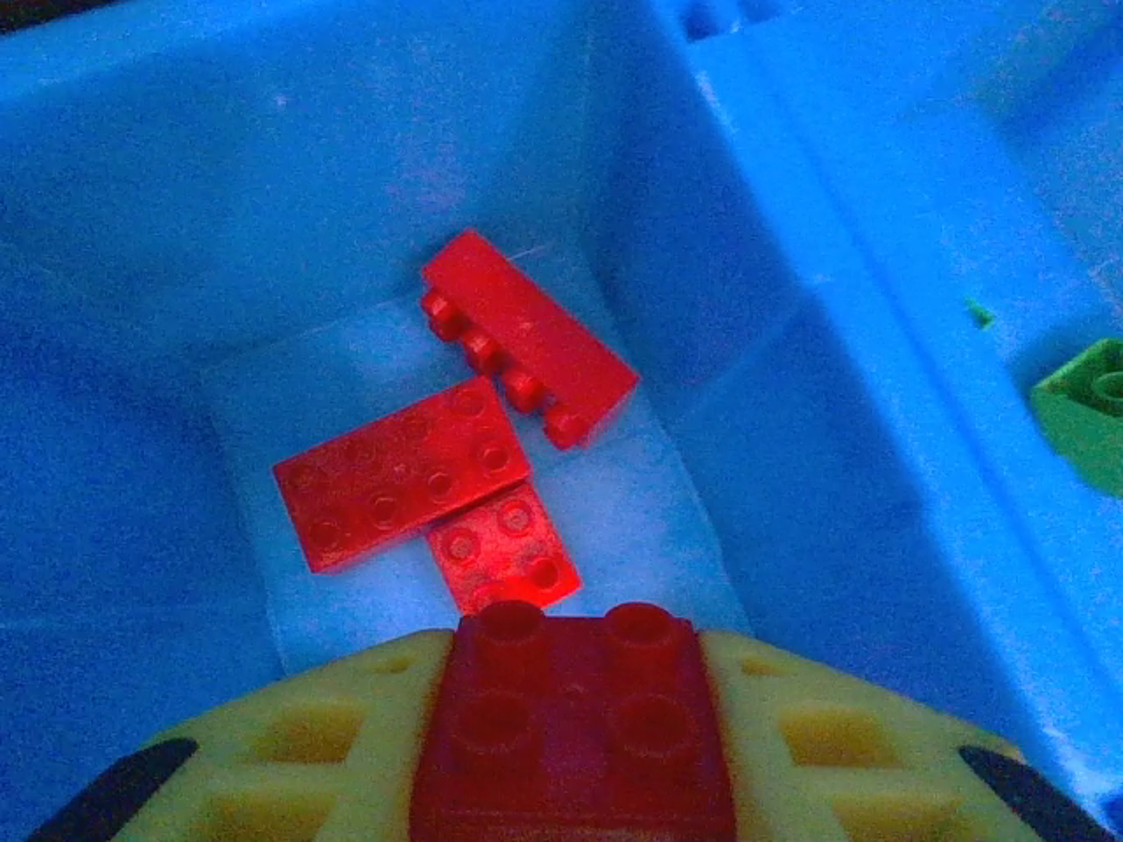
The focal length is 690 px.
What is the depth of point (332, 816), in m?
0.053
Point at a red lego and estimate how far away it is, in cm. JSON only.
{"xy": [576, 723], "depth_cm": 7.0}
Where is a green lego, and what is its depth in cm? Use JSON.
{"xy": [1088, 390], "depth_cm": 20.3}
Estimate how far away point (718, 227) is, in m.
0.123
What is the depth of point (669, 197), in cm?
13.8
